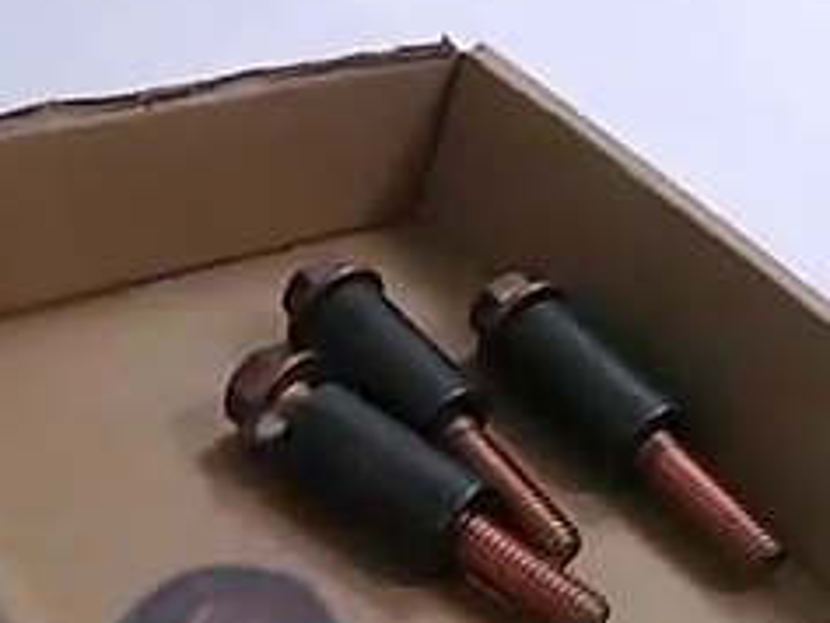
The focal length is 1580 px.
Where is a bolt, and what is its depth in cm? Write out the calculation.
Position in the image: (534, 337)
Edges: (486, 291), (771, 566)
Size in pixels = √((771 − 486)² + (566 − 291)²) = 396 px
Physical size ≈ 7.2 cm
Depth = focal length × physical size / size in pixels = 1580 × 7.2 / 396 = 28.7 cm
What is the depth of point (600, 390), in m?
0.281
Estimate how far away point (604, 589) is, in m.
0.261
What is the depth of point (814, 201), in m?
0.373
